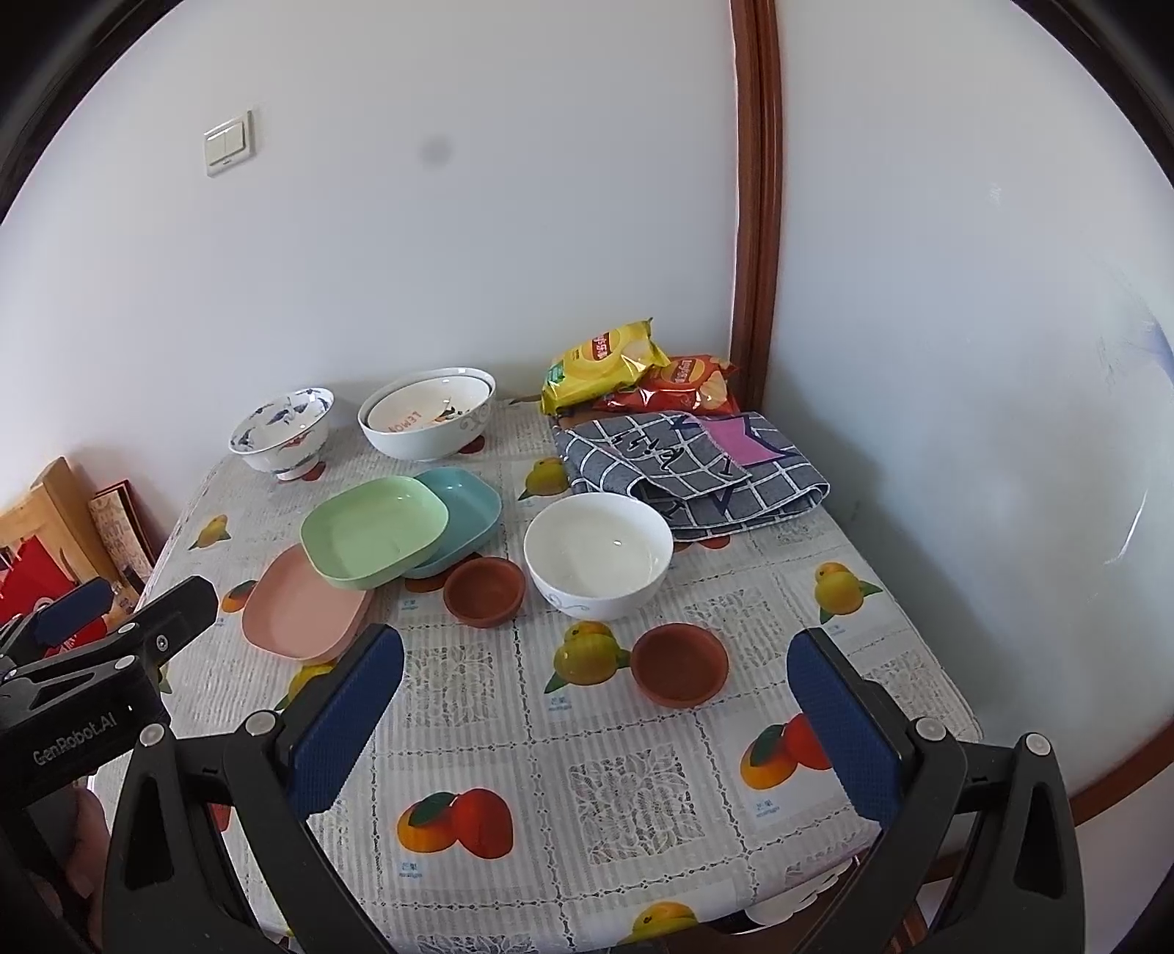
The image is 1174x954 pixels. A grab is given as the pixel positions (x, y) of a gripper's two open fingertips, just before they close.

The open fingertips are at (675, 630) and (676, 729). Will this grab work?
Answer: Yes

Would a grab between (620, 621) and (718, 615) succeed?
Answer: No

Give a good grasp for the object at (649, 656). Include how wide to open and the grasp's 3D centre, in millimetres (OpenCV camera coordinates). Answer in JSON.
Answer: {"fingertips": [[619, 664], [732, 689]], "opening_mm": 90, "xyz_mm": [61, 136, 325]}

